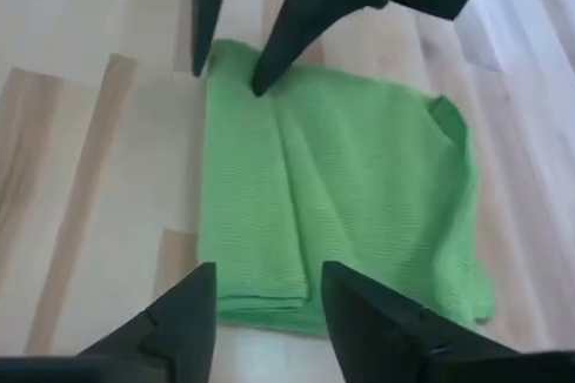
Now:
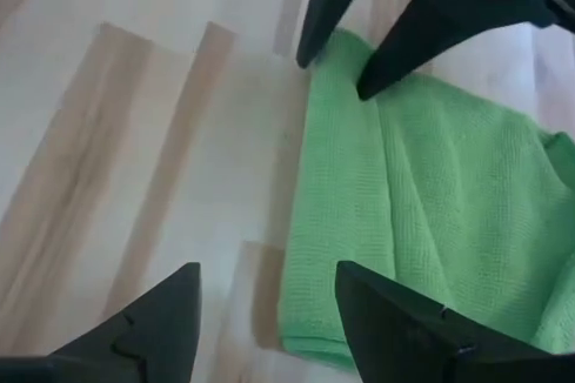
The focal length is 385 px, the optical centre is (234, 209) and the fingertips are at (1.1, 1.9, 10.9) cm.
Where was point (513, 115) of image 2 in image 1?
[396, 87]
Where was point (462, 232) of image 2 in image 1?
[361, 191]
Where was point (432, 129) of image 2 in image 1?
[322, 109]
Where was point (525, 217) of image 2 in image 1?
[417, 170]
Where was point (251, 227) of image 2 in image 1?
[168, 218]
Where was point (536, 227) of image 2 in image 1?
[429, 176]
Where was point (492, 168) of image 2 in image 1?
[382, 134]
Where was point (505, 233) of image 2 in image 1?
[401, 186]
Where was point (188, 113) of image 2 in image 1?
[100, 132]
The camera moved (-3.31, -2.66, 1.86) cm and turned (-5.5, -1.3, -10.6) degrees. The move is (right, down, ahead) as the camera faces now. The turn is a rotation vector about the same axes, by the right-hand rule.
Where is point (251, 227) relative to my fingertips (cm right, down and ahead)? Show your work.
Match in image 1: (168, 218)
Lens distortion: small
With the camera's turn undone = (168, 218) rotated by (5.5, 1.3, 10.6) degrees = (180, 170)
Parallax in x = 180 - 251 = -71 px
Pixels from centre = 180 - 234 = -54 px
Depth = (focal length * move right - pixels from centre * move ahead) / parallax = (385 * (-3.31) - (-54) * 1.86) / (-71) = (-1274.35 - (-100.44)) / (-71) = -1173.91 / (-71) = 16.5 cm
Right of the camera = (x - centre x) * depth / focal length = (251 - 234) * 16.5 / 385 = 0.7 cm
Down from the camera = (y - centre y) * depth / focal length = (227 - 209) * 16.5 / 385 = 0.8 cm
From the fingertips = (right, down, depth) - fingertips = (0.7, 0.8, 16.5) - (1.1, 1.9, 10.9) = (-0.4, -1.1, 5.6) cm
Between the fingers? no
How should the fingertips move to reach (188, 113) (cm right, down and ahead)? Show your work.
Match in image 1: (100, 132)
Lens distortion: small
With the camera's turn undone = (100, 132) rotated by (5.5, 1.3, 10.6) degrees = (126, 70)
Parallax in x = 126 - 188 = -62 px
Pixels from centre = 126 - 234 = -108 px
Depth = (focal length * move right - pixels from centre * move ahead) / parallax = (385 * (-3.31) - (-108) * 1.86) / (-62) = (-1274.35 - (-200.88)) / (-62) = -1073.47 / (-62) = 17.3 cm
Right of the camera = (x - centre x) * depth / focal length = (188 - 234) * 17.3 / 385 = -2.1 cm
Down from the camera = (y - centre y) * depth / focal length = (113 - 209) * 17.3 / 385 = -4.3 cm
From the fingertips = (right, down, depth) - fingertips = (-2.1, -4.3, 17.3) - (1.1, 1.9, 10.9) = (-3.2, -6.2, 6.4) cm
Between the fingers? no
